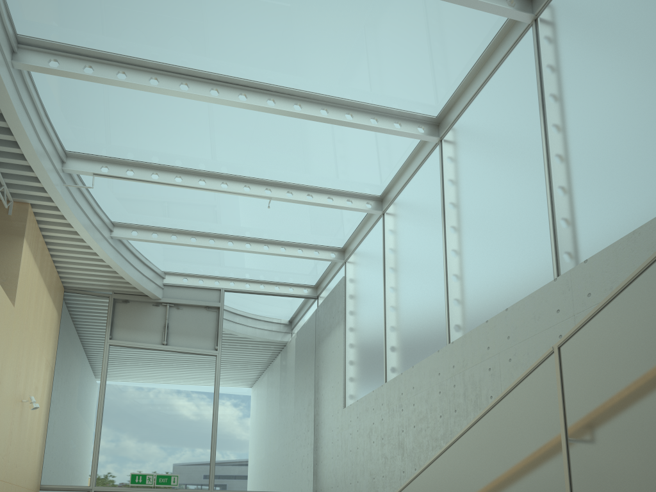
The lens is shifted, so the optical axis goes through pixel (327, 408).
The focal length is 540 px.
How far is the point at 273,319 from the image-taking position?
35.7 feet

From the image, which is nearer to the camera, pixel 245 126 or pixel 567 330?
pixel 567 330

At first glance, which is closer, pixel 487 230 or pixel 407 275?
pixel 487 230

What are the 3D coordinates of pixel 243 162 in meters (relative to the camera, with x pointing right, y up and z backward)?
(-1.10, 3.21, -7.09)

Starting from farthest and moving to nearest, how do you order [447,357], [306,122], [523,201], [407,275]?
1. [407,275]
2. [306,122]
3. [447,357]
4. [523,201]

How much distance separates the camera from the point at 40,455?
8833 millimetres

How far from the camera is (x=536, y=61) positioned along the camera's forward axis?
4.80m

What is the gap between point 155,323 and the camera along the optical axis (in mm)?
10179

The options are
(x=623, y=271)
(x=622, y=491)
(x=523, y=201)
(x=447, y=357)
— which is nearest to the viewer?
(x=622, y=491)

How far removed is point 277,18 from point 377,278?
3726 mm

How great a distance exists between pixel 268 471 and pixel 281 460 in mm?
332

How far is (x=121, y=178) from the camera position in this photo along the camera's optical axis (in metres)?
6.95

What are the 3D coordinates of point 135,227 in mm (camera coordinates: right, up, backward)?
(-3047, 2868, -8615)

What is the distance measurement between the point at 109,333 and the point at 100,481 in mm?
2654

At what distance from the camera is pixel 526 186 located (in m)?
4.81

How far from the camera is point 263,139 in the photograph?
21.9 feet

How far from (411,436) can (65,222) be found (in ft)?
18.1

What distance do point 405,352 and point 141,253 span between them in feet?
17.6

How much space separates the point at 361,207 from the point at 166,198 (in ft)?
9.25

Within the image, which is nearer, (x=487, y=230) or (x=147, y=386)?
(x=487, y=230)

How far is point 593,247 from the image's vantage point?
3997 mm

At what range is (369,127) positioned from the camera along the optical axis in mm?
6202

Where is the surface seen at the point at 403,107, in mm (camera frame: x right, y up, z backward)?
(868, 3443, -6227)
